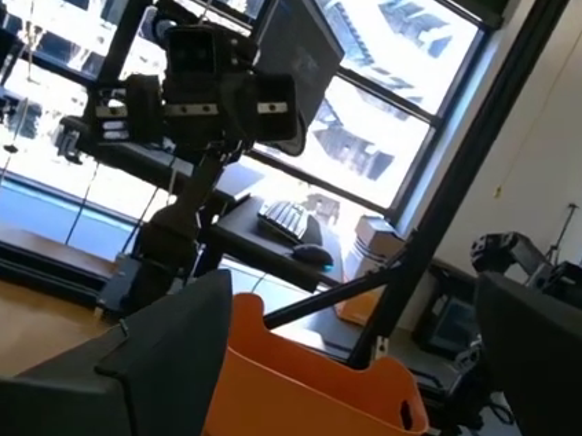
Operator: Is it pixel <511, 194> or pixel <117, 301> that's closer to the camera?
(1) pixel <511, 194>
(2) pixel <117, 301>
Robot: 2
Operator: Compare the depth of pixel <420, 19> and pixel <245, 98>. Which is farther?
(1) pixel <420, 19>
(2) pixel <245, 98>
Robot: 1
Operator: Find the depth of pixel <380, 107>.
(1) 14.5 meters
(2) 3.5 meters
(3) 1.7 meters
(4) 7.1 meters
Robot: 2
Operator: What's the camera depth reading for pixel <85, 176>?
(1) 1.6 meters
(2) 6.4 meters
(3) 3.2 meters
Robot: 3
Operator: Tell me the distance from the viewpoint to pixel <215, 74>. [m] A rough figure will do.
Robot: 0.4 meters
